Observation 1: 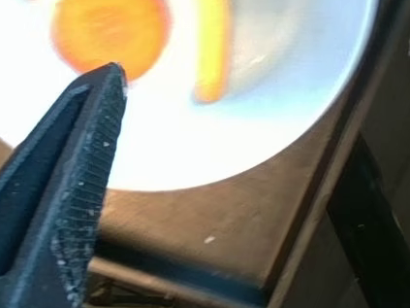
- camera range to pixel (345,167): 23.7 cm
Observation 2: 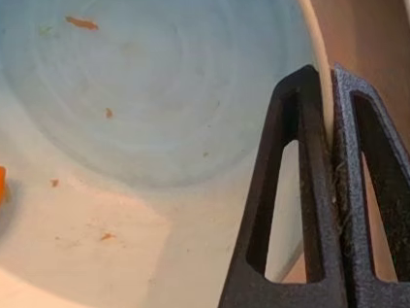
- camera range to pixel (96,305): 17.4 cm
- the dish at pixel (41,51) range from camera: 19.0 cm
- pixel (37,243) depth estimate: 18.5 cm
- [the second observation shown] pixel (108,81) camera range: 18.9 cm
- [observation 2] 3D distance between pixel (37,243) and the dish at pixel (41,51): 5.6 cm
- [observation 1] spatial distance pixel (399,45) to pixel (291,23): 4.1 cm
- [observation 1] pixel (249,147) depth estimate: 21.7 cm
